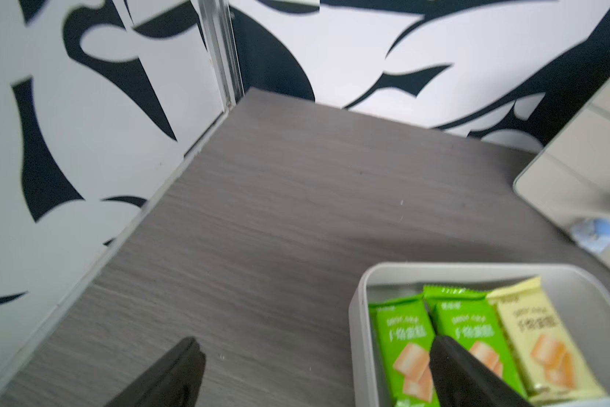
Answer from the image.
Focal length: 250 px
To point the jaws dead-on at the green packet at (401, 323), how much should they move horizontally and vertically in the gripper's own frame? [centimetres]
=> The sideways and vertical offset from the gripper's axis to the green packet at (401, 323) is 7.1 centimetres right and 6.5 centimetres down.
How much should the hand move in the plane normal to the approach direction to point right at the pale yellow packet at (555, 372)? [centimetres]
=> Aligning the claw with the pale yellow packet at (555, 372) in the gripper's frame takes 17.4 centimetres right and 8.2 centimetres down.
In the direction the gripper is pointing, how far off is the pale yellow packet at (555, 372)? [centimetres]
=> Ignoring sideways offset, the pale yellow packet at (555, 372) is ahead of the fingertips along the approach axis by 4.4 centimetres.
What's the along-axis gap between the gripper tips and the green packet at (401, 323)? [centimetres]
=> In the gripper's forward direction, the gap from the tips to the green packet at (401, 323) measures 6.9 centimetres.
